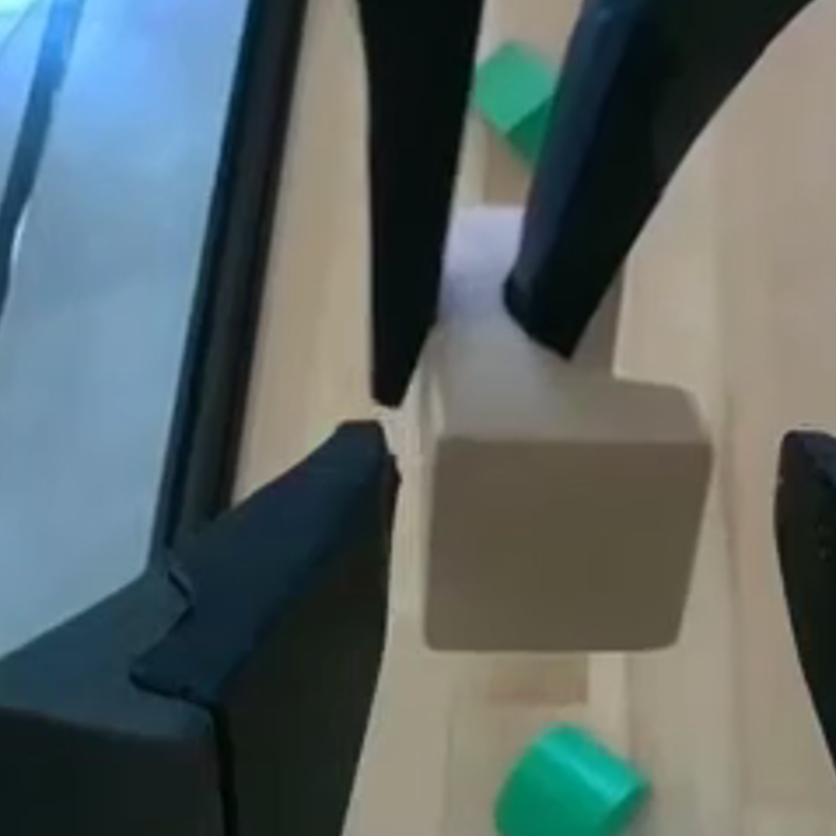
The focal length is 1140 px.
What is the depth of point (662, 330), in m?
0.386
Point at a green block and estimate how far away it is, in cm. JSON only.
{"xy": [571, 795], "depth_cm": 31.8}
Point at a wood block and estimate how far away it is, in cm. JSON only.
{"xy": [564, 449], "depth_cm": 12.5}
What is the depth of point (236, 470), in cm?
44.5
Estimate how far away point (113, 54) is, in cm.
215.2
